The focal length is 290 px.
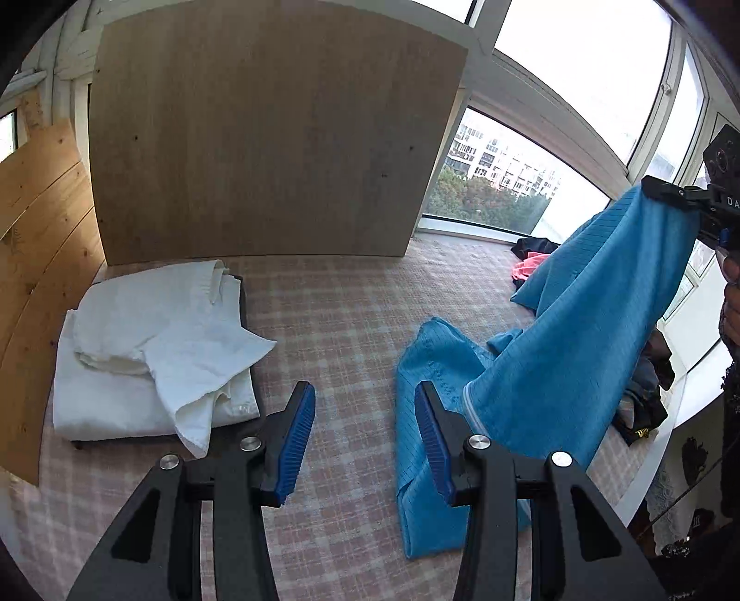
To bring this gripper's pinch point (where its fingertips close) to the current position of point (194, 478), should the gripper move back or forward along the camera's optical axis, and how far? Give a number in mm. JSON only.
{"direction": "back", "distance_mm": 68}

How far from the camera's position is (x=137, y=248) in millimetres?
342

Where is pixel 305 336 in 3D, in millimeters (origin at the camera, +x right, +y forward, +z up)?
(-81, 369, -32)

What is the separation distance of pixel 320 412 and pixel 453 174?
21.86 inches

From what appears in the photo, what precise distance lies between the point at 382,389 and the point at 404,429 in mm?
62

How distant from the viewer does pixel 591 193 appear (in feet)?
2.335

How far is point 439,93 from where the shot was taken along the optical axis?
33.0 centimetres

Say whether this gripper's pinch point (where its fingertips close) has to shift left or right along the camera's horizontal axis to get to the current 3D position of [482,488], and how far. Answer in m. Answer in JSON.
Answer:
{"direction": "right", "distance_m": 0.030}

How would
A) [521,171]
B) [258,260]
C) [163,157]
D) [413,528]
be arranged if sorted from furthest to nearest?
[521,171], [258,260], [163,157], [413,528]

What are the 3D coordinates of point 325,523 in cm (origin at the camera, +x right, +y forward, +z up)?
(-4.1, 22.1, -20.7)

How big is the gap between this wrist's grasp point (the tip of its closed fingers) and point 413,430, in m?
0.199

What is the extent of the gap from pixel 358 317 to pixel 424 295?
0.450 ft

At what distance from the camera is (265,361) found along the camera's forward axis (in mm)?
329

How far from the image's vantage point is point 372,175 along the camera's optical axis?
0.406 meters

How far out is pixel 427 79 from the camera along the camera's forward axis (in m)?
0.310

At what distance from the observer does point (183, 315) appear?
0.264 metres

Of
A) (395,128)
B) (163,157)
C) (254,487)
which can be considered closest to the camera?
(254,487)

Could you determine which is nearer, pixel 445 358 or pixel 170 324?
pixel 170 324

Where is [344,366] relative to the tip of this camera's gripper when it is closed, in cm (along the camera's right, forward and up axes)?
(-2.8, 22.3, -3.4)

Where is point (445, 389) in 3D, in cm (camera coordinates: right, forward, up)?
(10.0, 34.8, -10.0)

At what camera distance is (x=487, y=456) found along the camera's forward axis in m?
0.070

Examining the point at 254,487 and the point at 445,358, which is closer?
the point at 254,487

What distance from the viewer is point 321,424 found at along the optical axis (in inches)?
11.60

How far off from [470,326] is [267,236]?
0.367 m

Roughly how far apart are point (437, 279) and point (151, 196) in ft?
1.680

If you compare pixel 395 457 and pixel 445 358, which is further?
pixel 445 358

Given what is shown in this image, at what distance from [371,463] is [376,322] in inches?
7.95
